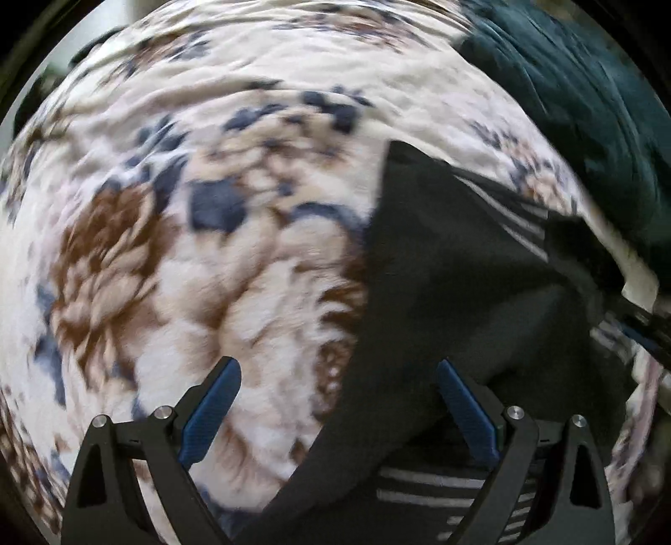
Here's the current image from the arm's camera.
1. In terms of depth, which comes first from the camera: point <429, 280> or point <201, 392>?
point <201, 392>
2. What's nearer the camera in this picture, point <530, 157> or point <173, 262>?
point <173, 262>
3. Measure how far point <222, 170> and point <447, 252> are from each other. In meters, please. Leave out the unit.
0.164
